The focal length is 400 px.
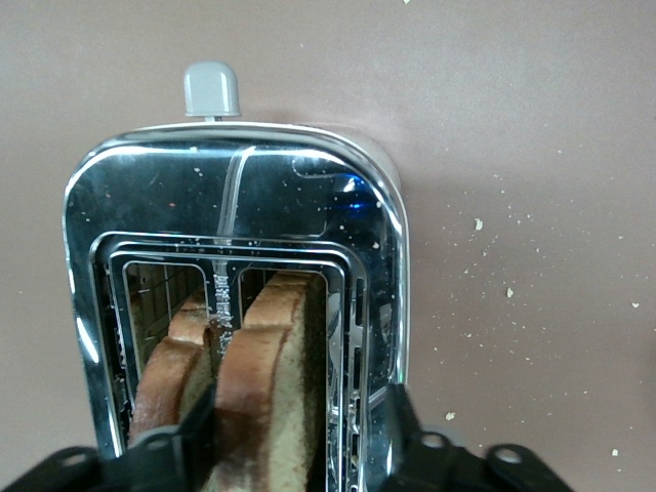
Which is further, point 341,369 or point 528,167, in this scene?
point 528,167

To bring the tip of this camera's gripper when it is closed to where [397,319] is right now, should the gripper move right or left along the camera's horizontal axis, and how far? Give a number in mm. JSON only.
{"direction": "right", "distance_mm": 37}

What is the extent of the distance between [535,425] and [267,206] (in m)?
0.353

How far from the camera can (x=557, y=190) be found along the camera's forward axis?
30.8cm

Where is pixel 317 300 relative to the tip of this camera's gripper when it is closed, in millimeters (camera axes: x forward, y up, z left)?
(9, 40, -4)

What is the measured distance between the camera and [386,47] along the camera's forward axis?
295mm

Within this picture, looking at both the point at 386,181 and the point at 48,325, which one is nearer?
the point at 386,181

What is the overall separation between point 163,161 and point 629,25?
1.051 ft

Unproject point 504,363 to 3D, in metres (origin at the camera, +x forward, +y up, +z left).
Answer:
(0.353, -0.101, -0.155)

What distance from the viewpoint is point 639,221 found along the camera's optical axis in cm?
30.7

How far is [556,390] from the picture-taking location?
35.4cm

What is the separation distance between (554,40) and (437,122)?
0.315 feet

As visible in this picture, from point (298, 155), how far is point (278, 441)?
104 mm

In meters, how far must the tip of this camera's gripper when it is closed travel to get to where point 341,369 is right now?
0.019

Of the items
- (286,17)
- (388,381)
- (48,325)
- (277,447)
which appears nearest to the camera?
(277,447)

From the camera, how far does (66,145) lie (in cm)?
34.8

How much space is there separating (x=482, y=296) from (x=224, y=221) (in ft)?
0.842

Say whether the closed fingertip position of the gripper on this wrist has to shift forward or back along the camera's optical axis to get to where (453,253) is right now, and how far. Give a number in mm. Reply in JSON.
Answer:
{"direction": "forward", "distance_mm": 167}

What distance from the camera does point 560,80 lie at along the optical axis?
0.287 metres

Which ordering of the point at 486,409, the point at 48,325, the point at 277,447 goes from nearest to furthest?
the point at 277,447, the point at 486,409, the point at 48,325

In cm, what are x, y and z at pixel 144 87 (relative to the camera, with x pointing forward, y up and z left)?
(32.6, 13.4, 15.5)

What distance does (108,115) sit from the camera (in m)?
0.336

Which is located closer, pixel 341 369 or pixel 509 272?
pixel 341 369

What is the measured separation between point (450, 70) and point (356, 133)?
3.28 inches

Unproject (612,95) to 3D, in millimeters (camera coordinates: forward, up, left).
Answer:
(286, 112, -204)

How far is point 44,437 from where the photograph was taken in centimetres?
45.2

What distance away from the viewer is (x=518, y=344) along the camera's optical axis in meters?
0.347
